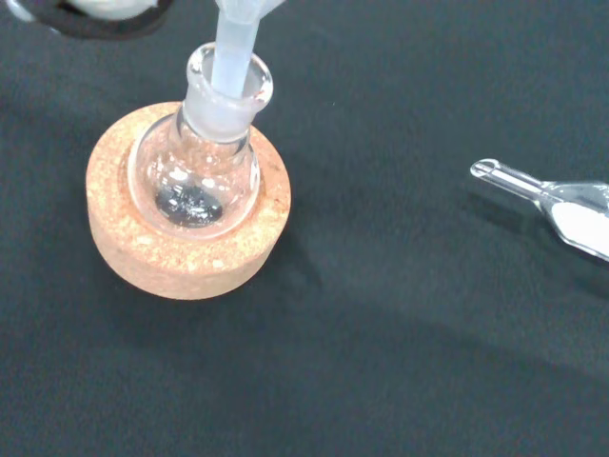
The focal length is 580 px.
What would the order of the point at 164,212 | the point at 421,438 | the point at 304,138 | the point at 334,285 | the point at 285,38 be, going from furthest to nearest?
the point at 285,38, the point at 304,138, the point at 334,285, the point at 421,438, the point at 164,212

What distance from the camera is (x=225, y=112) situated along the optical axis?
18.1cm

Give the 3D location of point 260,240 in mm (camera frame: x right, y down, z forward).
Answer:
(-18, 4, 224)

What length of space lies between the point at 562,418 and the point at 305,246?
13.8 centimetres

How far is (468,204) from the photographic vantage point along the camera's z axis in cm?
30.3

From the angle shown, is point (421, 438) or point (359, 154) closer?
point (421, 438)

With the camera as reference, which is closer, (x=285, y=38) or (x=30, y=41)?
(x=30, y=41)

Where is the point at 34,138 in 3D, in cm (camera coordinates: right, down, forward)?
(-11.5, -3.9, 24.9)

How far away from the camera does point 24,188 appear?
0.778ft

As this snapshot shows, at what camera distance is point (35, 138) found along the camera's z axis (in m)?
0.249

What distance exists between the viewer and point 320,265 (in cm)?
26.1

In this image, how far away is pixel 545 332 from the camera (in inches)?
11.02

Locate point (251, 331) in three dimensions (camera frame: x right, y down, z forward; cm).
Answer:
(-2.3, 4.2, 23.7)

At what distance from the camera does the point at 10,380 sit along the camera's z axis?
0.670ft

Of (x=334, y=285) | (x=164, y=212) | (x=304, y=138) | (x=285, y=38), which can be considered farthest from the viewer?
(x=285, y=38)

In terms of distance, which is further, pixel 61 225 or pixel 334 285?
pixel 334 285

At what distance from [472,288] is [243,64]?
16.5 cm

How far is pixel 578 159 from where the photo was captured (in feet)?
1.125

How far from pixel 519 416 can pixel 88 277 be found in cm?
19.0

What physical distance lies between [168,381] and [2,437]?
0.057m

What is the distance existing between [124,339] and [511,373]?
168 millimetres

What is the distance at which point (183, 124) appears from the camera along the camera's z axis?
0.193 m

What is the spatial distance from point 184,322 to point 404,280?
10.3cm
